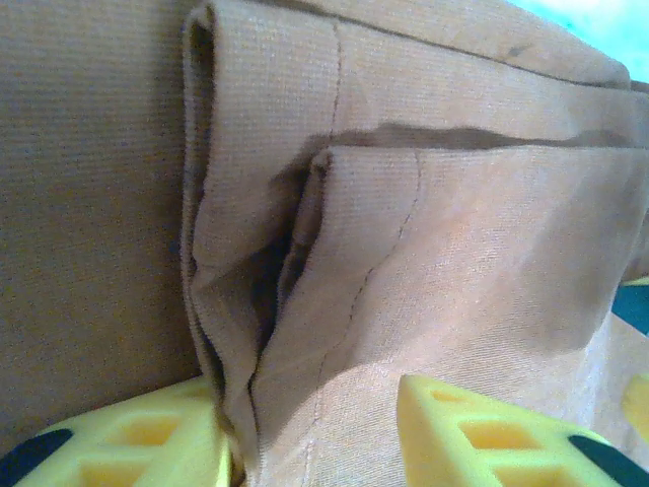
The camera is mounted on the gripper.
Q: Work out how far point (243, 200) is from the camera's viewpoint.
Options: 7.2 cm | 3.6 cm
A: 7.2 cm
Q: Work out how far point (513, 299) is from the camera's viewpoint.
Options: 14.7 cm | 46.4 cm | 26.1 cm
A: 14.7 cm
Q: Work out how far point (432, 19) is from the camera's viewpoint.
Options: 8.8 cm | 4.2 cm
A: 8.8 cm
Q: Work out how far point (412, 77) is from the camera's viewpoint.
Options: 8.8 cm | 18.3 cm | 4.2 cm
A: 8.8 cm
Q: Work out how far point (533, 319) is from the camera's viewpoint.
Options: 8.5 cm | 15.2 cm | 48.5 cm | 27.1 cm
A: 15.2 cm
Q: Work out how far point (550, 339) is from the camera's viewpoint.
Options: 9.8 cm | 15.8 cm
A: 15.8 cm
